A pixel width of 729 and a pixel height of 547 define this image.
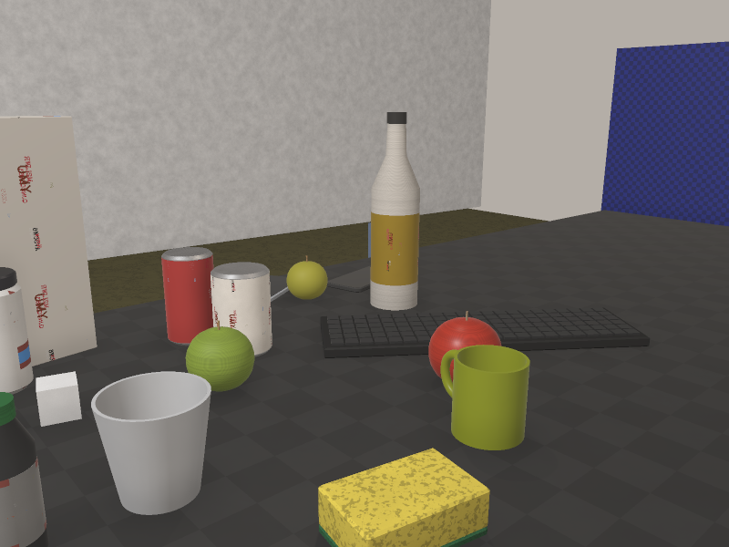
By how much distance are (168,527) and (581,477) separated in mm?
346

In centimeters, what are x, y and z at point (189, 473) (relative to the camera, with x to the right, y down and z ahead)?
(-13.8, 15.9, 50.8)

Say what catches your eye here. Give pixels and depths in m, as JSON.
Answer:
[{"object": "cube", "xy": [57, 398], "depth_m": 0.640}, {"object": "mug", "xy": [487, 395], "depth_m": 0.585}, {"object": "can", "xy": [187, 293], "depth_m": 0.831}, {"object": "keyboard", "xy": [507, 325], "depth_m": 0.889}]

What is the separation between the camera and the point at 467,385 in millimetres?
594

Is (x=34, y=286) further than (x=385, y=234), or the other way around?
(x=385, y=234)

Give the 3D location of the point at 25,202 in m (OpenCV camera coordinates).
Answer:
(-0.395, -0.082, 0.745)

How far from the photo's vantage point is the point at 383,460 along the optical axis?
580 mm

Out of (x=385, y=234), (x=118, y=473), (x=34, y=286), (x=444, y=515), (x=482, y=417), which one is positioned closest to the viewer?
(x=444, y=515)

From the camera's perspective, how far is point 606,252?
1.41 meters

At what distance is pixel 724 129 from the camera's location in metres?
1.68

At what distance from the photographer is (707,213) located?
174.6 cm

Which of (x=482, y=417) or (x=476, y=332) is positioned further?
(x=476, y=332)

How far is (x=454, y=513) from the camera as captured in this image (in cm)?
45.6

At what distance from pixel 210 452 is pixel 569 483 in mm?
322

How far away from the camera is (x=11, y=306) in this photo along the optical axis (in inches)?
27.12

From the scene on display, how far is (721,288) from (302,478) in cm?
90.8

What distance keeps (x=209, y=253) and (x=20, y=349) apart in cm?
24.9

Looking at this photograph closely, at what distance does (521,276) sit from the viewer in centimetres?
120.3
